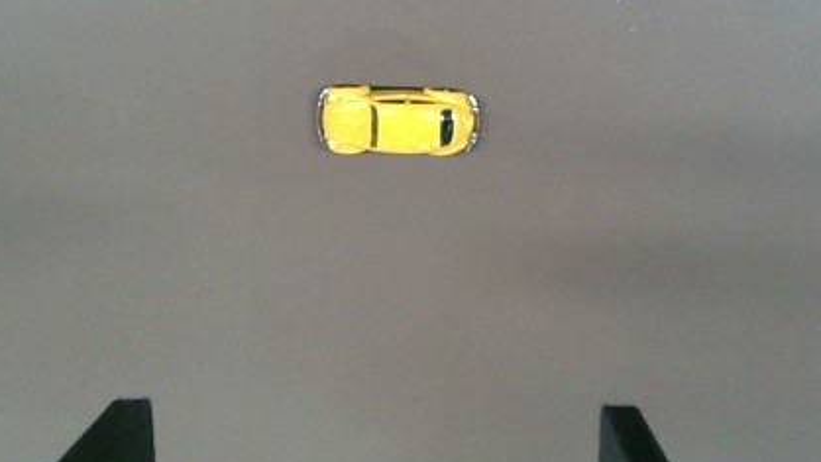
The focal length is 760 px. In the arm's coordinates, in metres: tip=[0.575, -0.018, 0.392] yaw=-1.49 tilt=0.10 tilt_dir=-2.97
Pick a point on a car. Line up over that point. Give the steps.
Car: at (395, 122)
Where the gripper would land: (406, 121)
Gap right in the image ≈ -0.007 m
Gap up in the image ≈ -0.001 m
Image right, in the arm's axes = (cos(yaw), sin(yaw)) = (cos(-1.49), sin(-1.49)) = (0.081, -0.997)
Image up, in the arm's axes = (-sin(yaw), cos(yaw)) = (0.997, 0.081)
Move = gap right × image right + gap up × image up = -0.007 × (0.081, -0.997) + (-0.001) × (0.997, 0.081) = (-0.002, 0.007) m
Goal = tip + move = (0.575, -0.018) + (-0.002, 0.007) = (0.573, -0.011) m
Distance to move = √((-0.002)² + 0.007²) = 0.007 m
Lined up before the move (within 0.02 m)? 0.007 < 0.02, so yes
